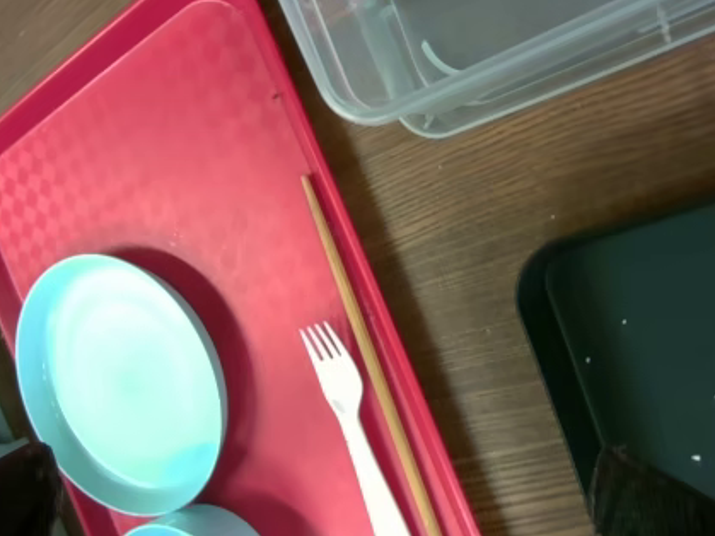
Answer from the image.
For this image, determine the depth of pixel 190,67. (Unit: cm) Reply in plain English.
The range from the camera to pixel 190,67 is 32.4 cm.

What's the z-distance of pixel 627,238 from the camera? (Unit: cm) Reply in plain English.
Along the camera's viewing axis, pixel 627,238 is 25.5 cm out.

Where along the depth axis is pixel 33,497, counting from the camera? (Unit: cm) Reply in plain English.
Pixel 33,497 sits 8.3 cm from the camera.

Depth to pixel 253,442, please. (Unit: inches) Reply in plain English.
Looking through the camera, pixel 253,442 is about 13.8 in away.

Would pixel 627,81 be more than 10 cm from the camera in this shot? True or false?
true

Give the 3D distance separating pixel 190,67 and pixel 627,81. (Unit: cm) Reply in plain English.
The distance separating pixel 190,67 and pixel 627,81 is roughly 23.4 cm.

